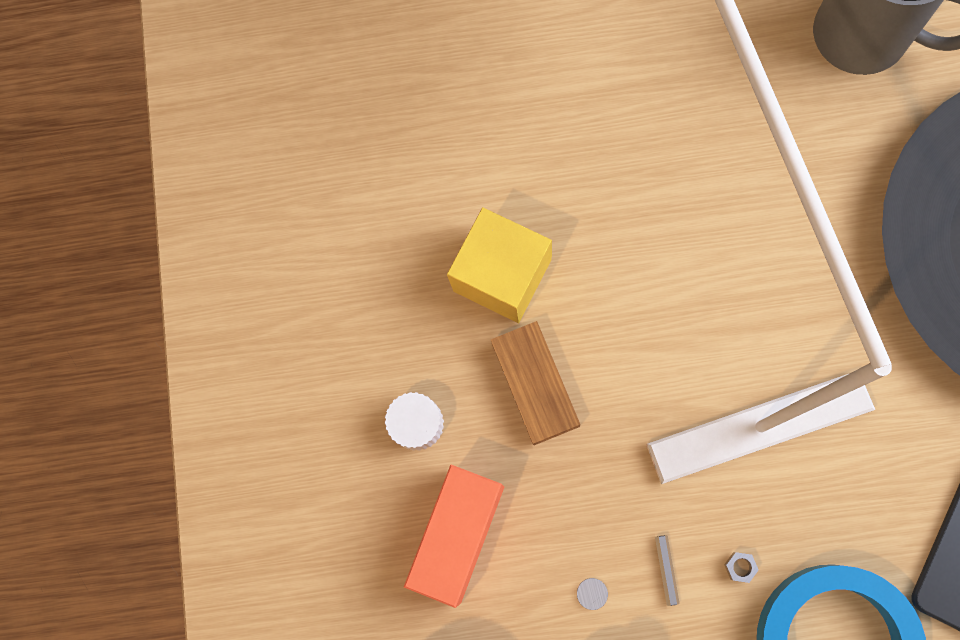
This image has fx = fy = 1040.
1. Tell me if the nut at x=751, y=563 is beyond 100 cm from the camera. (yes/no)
no
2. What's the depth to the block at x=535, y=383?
74.7 cm
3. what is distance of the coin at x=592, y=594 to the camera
73.2 cm
